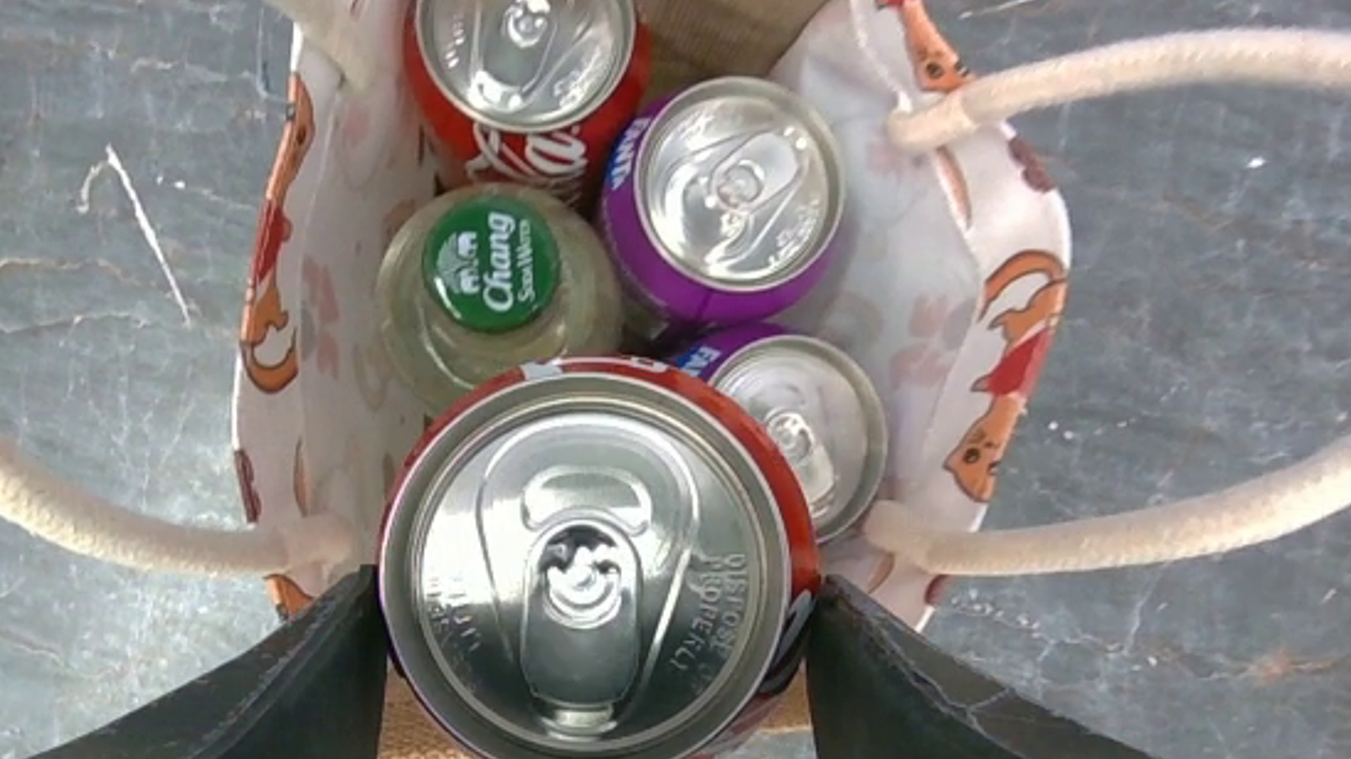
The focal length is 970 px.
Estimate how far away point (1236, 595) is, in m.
0.379
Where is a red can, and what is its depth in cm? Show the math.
Position in the image: (526, 40)
Edges: (404, 36), (650, 72)
Apparent size = √((650 - 404)² + (72 - 36)²) = 249 px
Real size ≈ 6.3 cm
Distance = focal length · real size / apparent size = 970 · 6.3 / 249 = 24.5 cm
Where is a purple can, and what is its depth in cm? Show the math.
Position in the image: (723, 200)
Edges: (602, 230), (842, 175)
Apparent size = √((842 - 602)² + (230 - 175)²) = 246 px
Real size ≈ 6.3 cm
Distance = focal length · real size / apparent size = 970 · 6.3 / 246 = 24.8 cm
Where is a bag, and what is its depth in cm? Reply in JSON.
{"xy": [942, 299], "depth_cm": 26.4}
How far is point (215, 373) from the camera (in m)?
0.343
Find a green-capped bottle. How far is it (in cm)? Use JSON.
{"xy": [494, 284], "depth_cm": 18.8}
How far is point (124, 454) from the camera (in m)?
0.341
